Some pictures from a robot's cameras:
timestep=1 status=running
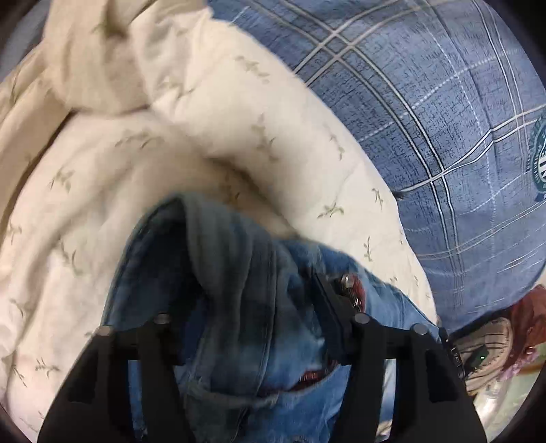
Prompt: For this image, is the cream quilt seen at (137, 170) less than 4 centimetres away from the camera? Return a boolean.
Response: False

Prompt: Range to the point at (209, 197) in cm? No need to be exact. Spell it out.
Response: Eleven centimetres

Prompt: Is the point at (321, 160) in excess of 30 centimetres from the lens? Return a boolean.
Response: False

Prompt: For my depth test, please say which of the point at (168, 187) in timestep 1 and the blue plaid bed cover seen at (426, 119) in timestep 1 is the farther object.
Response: The blue plaid bed cover seen at (426, 119) in timestep 1

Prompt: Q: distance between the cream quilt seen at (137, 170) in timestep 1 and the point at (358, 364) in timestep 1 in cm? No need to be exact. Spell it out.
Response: Twelve centimetres

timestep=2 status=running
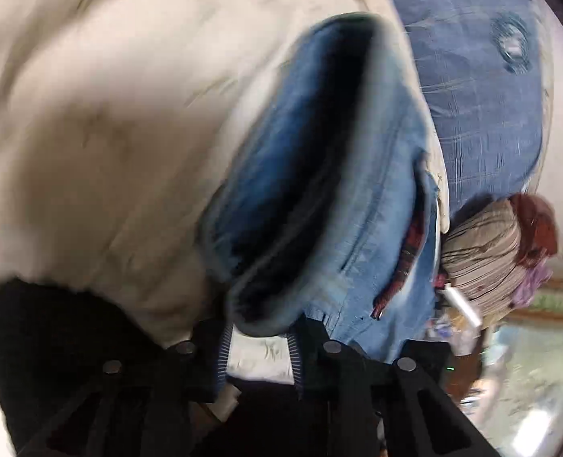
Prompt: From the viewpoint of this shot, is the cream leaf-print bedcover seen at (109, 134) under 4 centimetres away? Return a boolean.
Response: False

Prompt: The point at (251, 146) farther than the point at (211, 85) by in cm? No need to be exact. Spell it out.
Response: Two centimetres

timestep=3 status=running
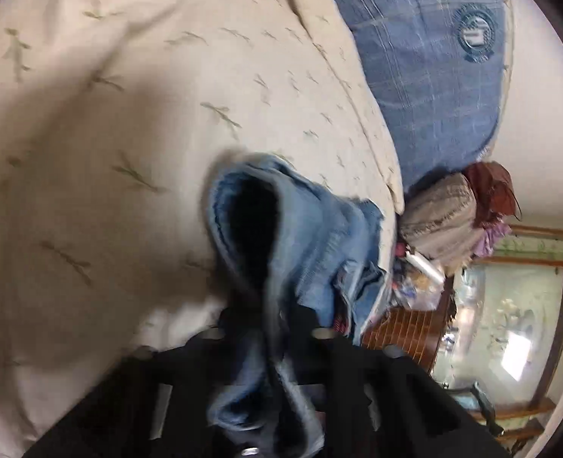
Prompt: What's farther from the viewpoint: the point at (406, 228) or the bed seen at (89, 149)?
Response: The point at (406, 228)

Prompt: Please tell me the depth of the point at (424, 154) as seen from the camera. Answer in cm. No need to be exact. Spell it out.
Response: Fifty-seven centimetres

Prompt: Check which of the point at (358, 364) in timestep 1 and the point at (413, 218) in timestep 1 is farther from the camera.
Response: The point at (413, 218) in timestep 1

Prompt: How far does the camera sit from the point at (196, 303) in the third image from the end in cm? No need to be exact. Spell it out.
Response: Eight centimetres

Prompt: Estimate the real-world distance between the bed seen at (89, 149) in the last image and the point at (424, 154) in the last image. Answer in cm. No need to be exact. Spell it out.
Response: Seventy-three centimetres

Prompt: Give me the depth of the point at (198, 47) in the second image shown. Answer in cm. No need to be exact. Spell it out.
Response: Eight centimetres

